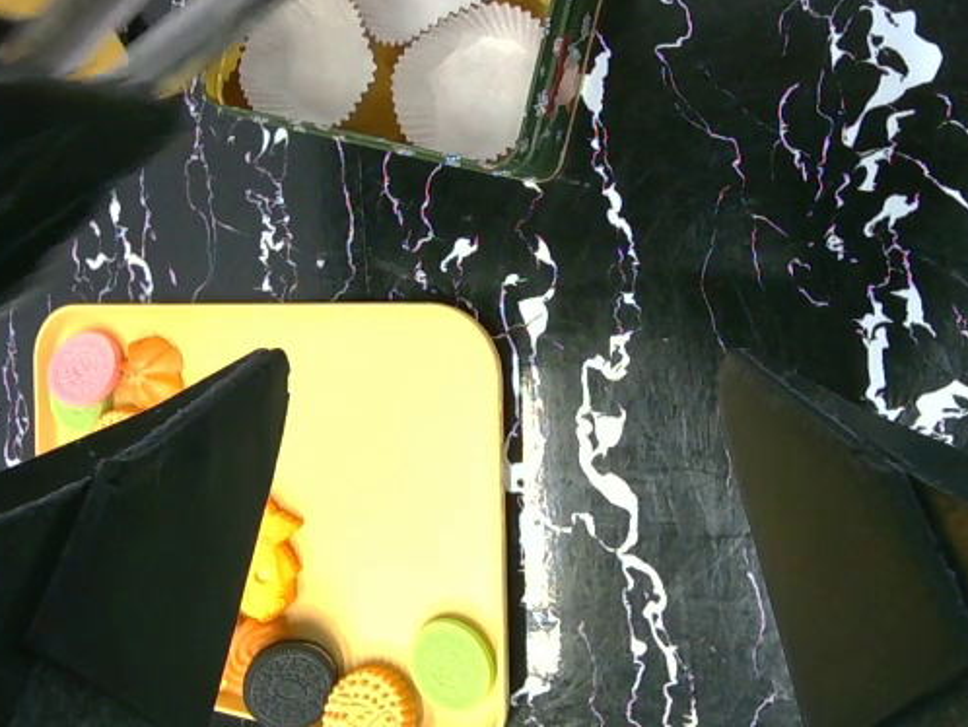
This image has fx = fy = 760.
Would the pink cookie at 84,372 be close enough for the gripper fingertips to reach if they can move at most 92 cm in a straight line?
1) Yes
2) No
1)
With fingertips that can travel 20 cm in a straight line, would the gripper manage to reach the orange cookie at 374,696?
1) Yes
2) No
2)
